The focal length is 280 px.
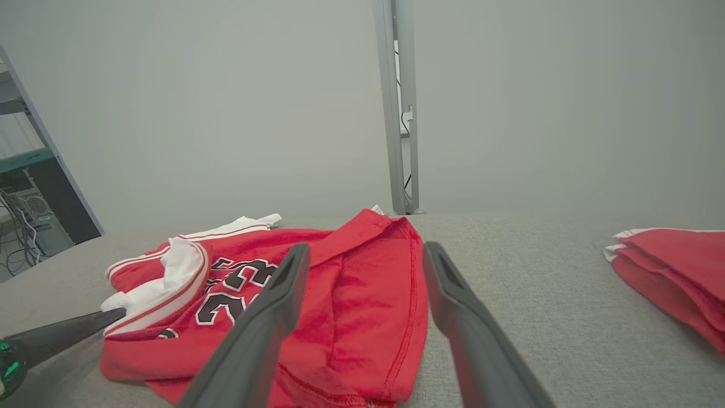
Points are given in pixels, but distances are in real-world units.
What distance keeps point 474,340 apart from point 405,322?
17.0cm

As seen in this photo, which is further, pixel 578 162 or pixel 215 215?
pixel 215 215

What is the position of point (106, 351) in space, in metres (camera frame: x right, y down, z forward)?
(-0.206, 0.100, 0.216)

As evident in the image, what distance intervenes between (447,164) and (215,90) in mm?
581

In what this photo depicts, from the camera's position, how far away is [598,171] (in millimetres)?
632

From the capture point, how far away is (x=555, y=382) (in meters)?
0.177

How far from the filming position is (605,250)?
0.289 m

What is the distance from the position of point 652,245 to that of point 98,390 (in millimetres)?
489

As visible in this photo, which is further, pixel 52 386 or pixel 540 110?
pixel 540 110

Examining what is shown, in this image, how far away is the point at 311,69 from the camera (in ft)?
2.019

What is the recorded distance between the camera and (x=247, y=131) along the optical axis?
0.695 metres

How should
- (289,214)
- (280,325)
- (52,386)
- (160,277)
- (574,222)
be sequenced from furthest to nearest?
(289,214), (574,222), (160,277), (52,386), (280,325)

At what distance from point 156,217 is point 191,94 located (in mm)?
409

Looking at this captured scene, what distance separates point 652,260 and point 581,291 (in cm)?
6.3

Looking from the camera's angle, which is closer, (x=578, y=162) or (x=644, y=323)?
(x=644, y=323)

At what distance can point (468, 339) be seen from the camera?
2.70 inches

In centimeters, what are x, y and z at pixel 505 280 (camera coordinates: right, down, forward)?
(13.7, 5.2, 26.8)

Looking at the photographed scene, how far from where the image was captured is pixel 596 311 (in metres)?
0.223

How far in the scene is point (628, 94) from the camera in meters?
0.551

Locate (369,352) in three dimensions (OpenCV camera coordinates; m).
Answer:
(0.004, 0.092, 0.203)

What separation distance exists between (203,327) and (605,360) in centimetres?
31.6

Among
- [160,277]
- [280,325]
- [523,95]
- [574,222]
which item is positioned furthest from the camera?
[523,95]

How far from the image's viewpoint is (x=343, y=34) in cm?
57.8
